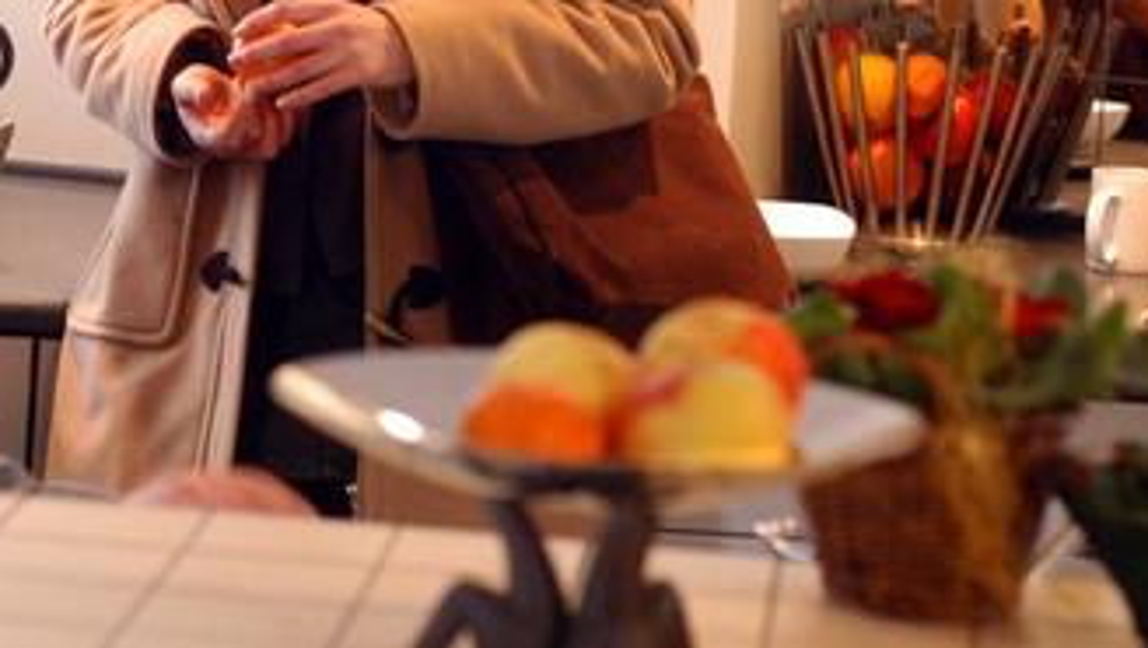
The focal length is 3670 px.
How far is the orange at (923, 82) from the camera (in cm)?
373.0
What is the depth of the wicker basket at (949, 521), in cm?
181.1
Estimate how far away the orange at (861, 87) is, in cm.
373.2
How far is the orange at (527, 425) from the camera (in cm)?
146.4
